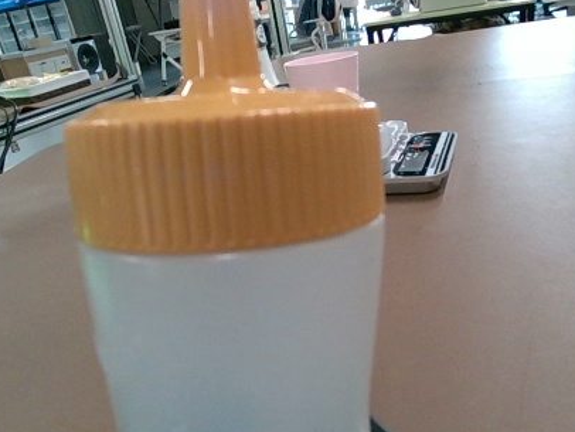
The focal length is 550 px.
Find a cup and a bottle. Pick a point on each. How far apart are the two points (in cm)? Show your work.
Cup: at (333, 68), depth ≈ 52.6 cm
Bottle: at (227, 199), depth ≈ 7.2 cm
Difference across the image ≈ 13.7 cm
Depth difference = 52.6 − 7.2 = 45.4 cm
Straight-line distance = √(difference across the image² + depth difference²) = √(13.7² + 45.4²) = 47.4 cm
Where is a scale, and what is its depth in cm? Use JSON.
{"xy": [415, 159], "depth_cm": 53.5}
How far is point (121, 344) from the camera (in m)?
0.082
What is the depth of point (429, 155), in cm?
54.1
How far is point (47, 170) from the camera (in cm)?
81.5
